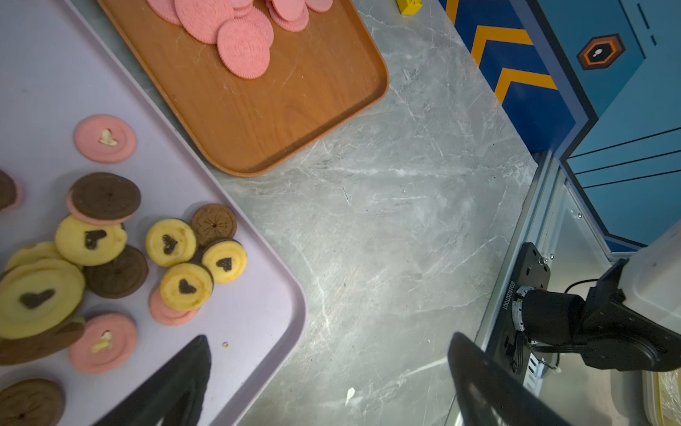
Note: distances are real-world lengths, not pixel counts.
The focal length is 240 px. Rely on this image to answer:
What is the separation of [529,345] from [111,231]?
1.506 feet

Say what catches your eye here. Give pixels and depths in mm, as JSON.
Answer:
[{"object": "lilac plastic tray", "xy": [47, 70], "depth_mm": 146}]

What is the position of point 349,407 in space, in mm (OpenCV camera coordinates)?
(7, 160, 218)

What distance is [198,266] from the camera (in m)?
0.15

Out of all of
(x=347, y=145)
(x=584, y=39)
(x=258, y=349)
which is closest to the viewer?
(x=258, y=349)

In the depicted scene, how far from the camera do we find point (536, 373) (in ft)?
1.19

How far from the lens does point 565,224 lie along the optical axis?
47.1 centimetres

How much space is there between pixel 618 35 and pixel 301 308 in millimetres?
533

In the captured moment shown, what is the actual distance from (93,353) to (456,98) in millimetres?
445

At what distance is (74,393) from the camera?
0.445 ft

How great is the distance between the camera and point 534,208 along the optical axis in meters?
0.43

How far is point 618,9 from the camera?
0.33 metres

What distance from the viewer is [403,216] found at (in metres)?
0.28

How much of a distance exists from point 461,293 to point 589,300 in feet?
0.43

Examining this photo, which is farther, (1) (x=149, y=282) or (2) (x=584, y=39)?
(2) (x=584, y=39)

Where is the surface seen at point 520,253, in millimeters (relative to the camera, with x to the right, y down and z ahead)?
(271, 57, 380)

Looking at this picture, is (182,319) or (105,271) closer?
(105,271)

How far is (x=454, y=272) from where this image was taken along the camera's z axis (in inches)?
12.12
